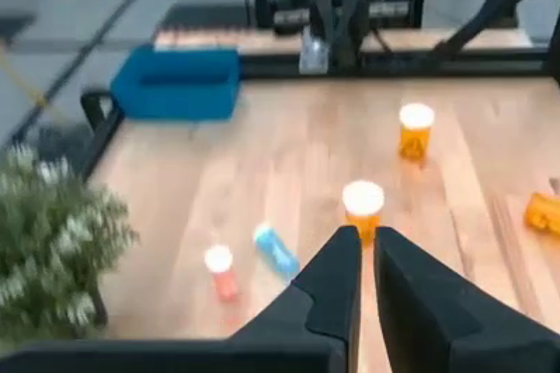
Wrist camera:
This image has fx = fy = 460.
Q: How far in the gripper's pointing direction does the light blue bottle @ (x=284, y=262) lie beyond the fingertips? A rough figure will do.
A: Around 34 centimeters.
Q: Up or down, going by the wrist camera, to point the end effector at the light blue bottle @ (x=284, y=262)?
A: Down.
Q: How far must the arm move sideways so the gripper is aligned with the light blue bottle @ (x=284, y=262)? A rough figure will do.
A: Left: 6 centimeters.
